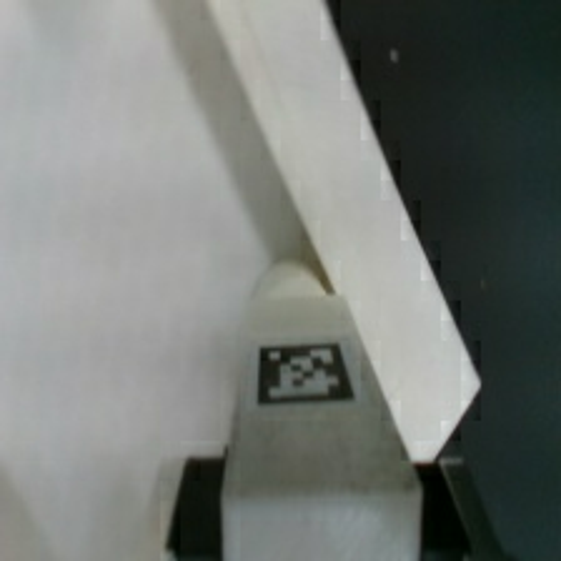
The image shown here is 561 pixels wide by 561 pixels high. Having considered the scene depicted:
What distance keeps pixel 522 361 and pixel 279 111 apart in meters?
0.120

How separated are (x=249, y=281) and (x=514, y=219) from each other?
107 mm

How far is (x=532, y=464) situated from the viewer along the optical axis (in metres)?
0.170

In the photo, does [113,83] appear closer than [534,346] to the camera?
Yes

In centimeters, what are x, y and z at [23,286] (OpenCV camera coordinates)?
(-9.8, 0.2, 14.9)

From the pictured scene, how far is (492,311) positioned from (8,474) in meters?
0.197

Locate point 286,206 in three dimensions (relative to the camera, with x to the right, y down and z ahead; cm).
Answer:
(0.1, -1.5, 15.3)

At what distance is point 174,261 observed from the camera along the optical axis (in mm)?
152

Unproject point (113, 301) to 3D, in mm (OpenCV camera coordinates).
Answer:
(-65, 6, 152)

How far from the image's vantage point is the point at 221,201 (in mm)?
151

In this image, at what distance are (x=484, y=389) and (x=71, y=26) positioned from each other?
17.8cm

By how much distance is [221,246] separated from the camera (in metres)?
0.152

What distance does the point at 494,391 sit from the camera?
166mm

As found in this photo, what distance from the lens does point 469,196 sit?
15.7 centimetres

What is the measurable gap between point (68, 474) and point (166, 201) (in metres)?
0.073

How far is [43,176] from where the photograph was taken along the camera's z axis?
0.146m

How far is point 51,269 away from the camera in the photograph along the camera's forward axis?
14.9 centimetres

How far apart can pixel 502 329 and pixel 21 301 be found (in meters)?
0.189

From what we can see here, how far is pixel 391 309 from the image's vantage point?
12.9 centimetres
